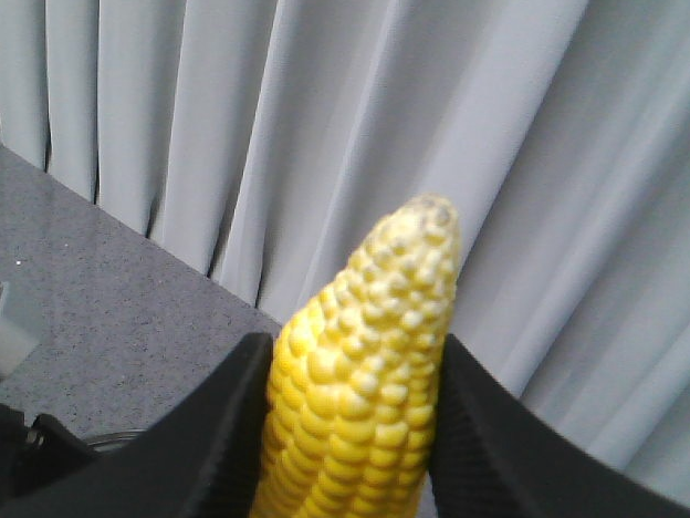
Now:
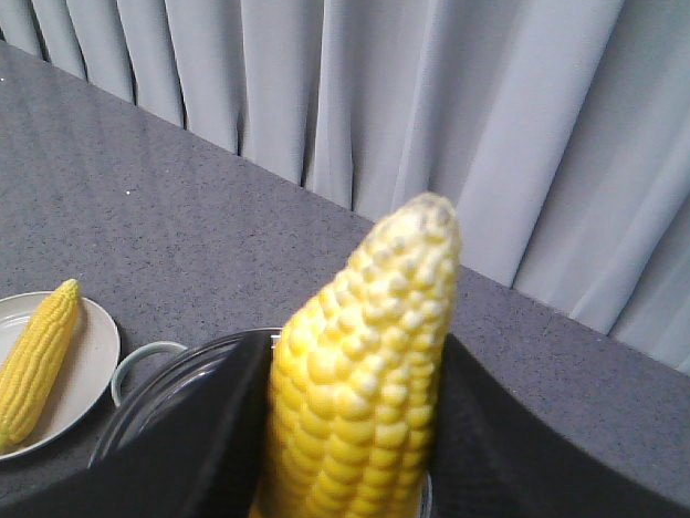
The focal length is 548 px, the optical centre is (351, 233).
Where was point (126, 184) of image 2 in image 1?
[18, 253]
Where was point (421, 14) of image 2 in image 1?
[343, 139]
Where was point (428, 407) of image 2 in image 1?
moved
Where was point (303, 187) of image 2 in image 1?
[209, 278]
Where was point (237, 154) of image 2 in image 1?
[145, 236]
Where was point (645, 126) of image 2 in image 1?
[526, 267]
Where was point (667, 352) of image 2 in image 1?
hidden
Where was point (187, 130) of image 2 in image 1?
[96, 205]
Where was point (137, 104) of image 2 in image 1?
[47, 172]
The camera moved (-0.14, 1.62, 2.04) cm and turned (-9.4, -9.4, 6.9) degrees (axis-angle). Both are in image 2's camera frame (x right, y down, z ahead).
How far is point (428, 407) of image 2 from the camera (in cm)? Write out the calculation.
Match in image 1: it moved, so can't triangulate
Depth by eye ~ 10.3 cm
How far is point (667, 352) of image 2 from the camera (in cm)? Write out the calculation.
Match in image 1: hidden, so can't triangulate
Depth by eye ~ 63.5 cm
